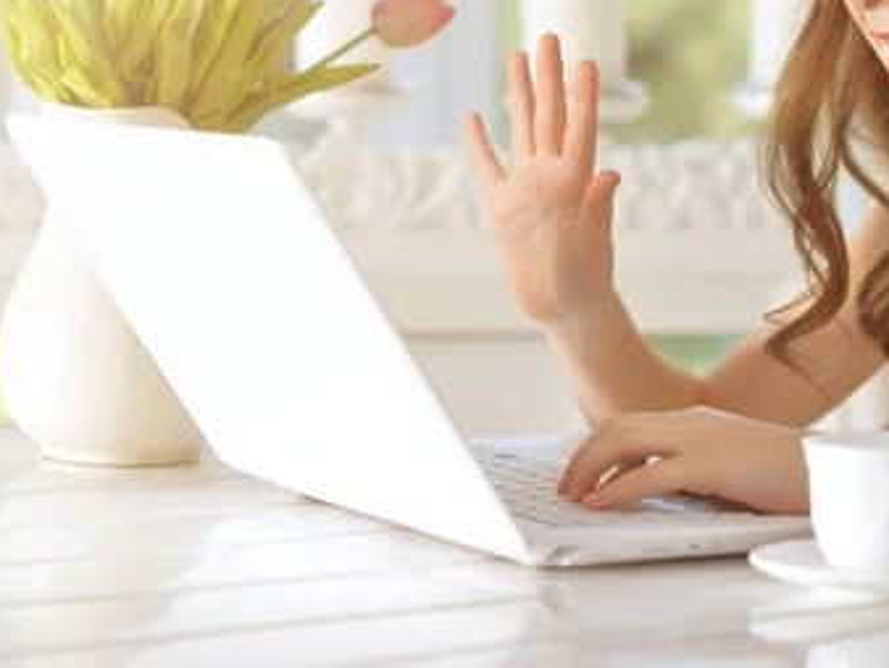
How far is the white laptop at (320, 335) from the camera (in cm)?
181.2
